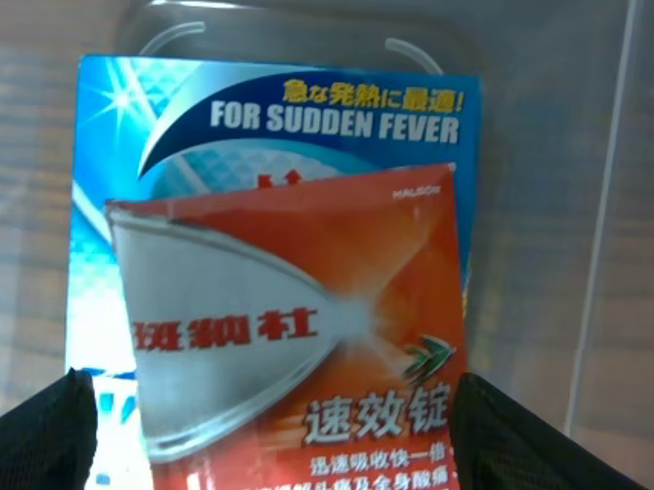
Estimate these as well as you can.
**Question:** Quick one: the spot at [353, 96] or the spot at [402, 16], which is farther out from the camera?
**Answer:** The spot at [402, 16]

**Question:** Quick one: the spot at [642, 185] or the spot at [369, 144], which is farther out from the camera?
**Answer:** The spot at [642, 185]

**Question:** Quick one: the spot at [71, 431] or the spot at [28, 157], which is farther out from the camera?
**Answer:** The spot at [28, 157]

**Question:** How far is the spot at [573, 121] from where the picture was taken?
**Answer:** 15.9 cm

